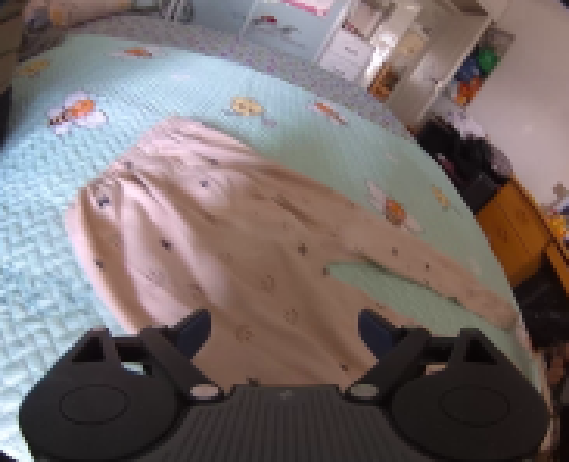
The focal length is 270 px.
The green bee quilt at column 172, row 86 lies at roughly 0.472 m from the camera.
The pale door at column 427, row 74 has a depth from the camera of 2.258 m.
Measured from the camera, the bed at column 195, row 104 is 0.447 m away.
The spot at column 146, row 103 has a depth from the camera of 0.387 m.
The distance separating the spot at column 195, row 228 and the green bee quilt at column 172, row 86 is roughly 0.407 m.
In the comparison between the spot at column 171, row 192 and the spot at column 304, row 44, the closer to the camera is the spot at column 171, row 192.
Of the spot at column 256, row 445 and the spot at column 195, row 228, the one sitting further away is the spot at column 195, row 228.
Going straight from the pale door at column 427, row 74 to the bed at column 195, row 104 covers 2.871 m.
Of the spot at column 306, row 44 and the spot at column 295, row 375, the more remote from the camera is the spot at column 306, row 44.
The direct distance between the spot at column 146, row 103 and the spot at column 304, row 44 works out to 2.129 m.
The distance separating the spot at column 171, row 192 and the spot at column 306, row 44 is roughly 2.330 m.
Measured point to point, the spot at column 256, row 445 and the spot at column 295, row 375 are 0.170 m apart.
